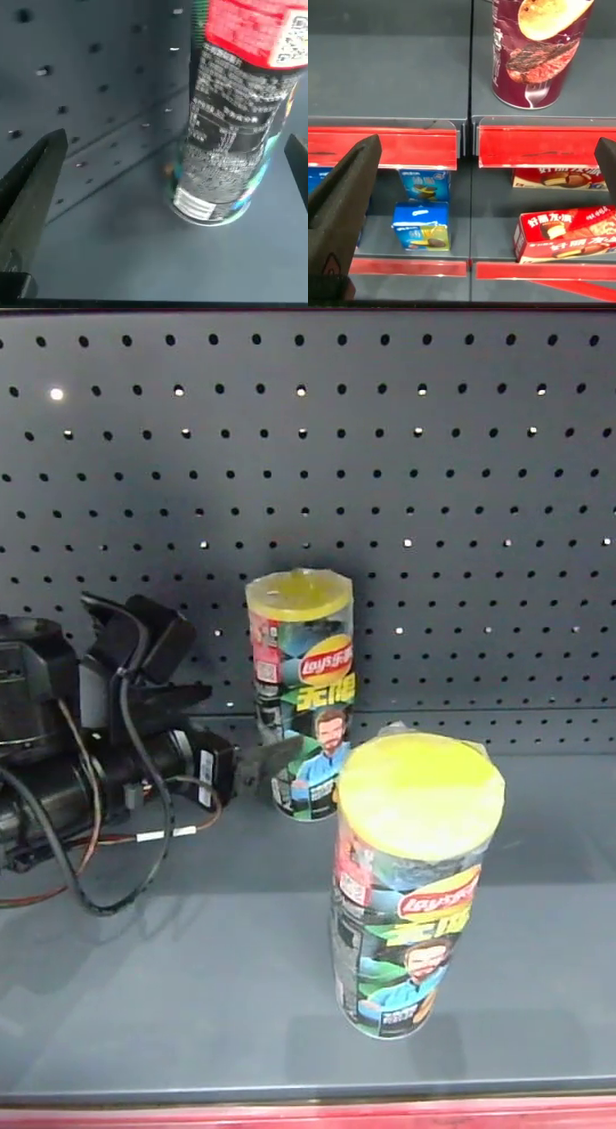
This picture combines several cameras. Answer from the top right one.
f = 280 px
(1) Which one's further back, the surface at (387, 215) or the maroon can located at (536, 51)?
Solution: The surface at (387, 215) is the more distant one.
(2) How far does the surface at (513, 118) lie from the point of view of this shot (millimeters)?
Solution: It's about 252 mm away.
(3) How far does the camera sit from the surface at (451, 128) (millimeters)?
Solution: About 257 mm.
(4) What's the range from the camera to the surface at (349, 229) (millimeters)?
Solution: Estimated at 91 mm.
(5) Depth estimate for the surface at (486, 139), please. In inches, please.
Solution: Its depth is about 9.8 in.
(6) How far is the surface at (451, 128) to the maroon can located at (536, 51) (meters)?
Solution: They're about 0.097 m apart.
